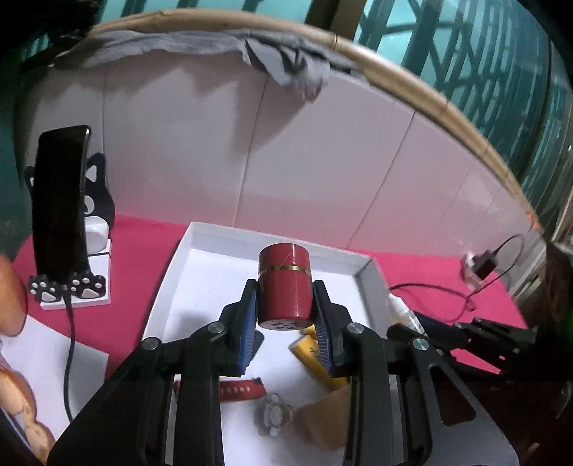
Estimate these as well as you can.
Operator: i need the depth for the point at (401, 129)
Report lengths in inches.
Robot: 9.6 in
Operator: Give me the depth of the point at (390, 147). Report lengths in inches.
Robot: 10.3 in
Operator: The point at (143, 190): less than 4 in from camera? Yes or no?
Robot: no
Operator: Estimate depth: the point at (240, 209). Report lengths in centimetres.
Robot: 29.5 cm
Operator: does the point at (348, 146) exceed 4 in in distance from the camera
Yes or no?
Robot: yes
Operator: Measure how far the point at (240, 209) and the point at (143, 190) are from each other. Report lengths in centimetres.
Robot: 13.8 cm
